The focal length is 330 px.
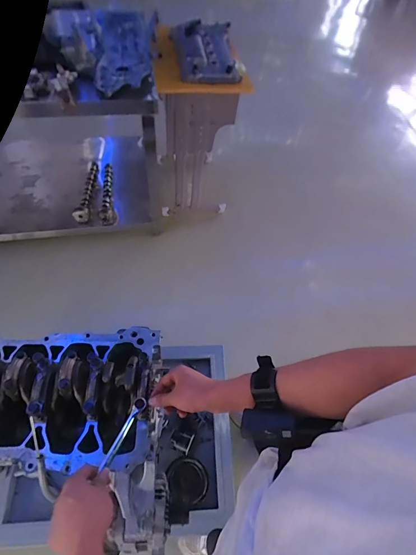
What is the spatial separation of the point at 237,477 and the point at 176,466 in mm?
206

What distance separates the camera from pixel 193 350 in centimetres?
129.1

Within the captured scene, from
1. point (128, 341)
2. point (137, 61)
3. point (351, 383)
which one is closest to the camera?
point (351, 383)

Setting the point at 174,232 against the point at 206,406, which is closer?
the point at 206,406

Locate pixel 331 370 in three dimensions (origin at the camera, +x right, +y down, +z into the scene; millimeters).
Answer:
(147, 111, 395)

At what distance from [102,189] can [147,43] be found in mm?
698

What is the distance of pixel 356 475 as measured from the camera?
0.263m

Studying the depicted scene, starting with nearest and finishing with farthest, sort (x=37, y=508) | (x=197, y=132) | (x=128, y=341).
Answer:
(x=128, y=341) < (x=37, y=508) < (x=197, y=132)

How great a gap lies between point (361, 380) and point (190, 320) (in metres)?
2.054

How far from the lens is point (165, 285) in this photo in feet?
7.106

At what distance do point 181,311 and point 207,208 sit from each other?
0.807 meters

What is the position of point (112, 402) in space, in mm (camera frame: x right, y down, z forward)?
(-173, 226, 602)

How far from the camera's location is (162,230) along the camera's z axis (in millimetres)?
1816

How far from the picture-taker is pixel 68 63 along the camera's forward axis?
1.169m

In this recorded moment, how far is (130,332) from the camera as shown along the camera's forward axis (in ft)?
2.210

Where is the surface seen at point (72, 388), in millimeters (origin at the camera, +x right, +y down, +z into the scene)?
(-232, 189, 568)

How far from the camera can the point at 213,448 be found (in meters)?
1.124

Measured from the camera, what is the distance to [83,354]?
0.652m

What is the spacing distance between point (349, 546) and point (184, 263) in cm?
192.9

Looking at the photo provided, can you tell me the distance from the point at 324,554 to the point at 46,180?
1.936 metres

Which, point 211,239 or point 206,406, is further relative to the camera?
point 211,239

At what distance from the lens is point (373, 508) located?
0.224 metres

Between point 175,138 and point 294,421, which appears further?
point 175,138
